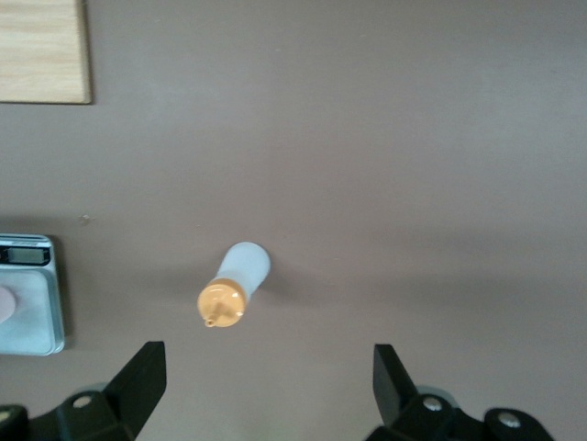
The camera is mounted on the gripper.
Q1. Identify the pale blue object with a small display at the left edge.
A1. It looks like a digital kitchen scale.

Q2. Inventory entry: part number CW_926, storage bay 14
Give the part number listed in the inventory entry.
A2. CW_926

Q3. Work out how far the translucent whitish squeeze bottle at (x=234, y=286) is from point (x=120, y=29). A rough figure will do.
A3. 0.40m

Q4. which of point (x=24, y=368) and point (x=120, y=29) does the camera see from farther away
A4. point (x=24, y=368)

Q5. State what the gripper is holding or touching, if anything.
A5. The gripper isn't holding or touching anything.

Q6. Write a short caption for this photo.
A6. Small bottle lying between open gripper jaws

Q7. Depth reading at point (x=486, y=97)? A rough figure will do.
A7. 0.49m

Q8. Camera distance of the translucent whitish squeeze bottle at (x=234, y=286)? A rough figure will do.
A8. 0.40m

